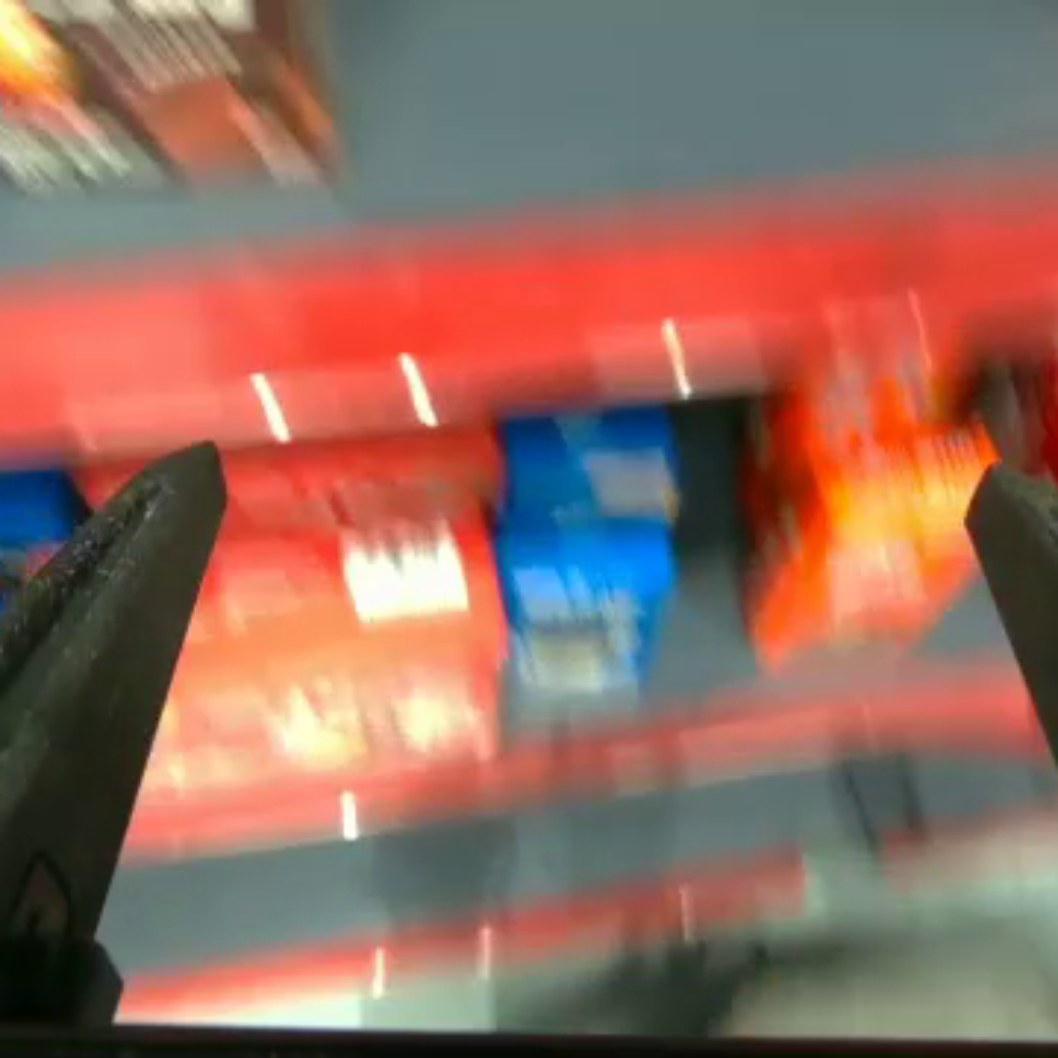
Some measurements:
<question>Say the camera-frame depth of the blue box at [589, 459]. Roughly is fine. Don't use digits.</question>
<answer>Five hundred fifty-seven millimetres</answer>
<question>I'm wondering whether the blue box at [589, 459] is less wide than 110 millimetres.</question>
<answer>Yes</answer>
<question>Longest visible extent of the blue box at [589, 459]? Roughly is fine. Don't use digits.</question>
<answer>Ninety-five millimetres</answer>
